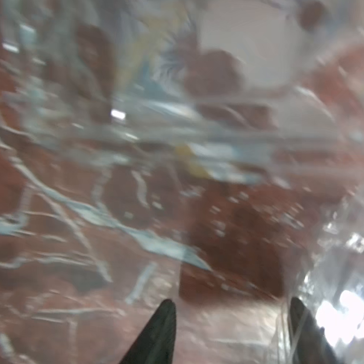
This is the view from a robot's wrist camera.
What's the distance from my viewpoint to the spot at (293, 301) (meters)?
0.088 m
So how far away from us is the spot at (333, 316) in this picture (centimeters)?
9.7 cm
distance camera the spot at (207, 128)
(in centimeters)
9.7 cm
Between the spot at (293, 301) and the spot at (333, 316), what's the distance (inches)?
1.1 in
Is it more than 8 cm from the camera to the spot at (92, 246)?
yes
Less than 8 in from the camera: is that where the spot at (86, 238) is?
yes
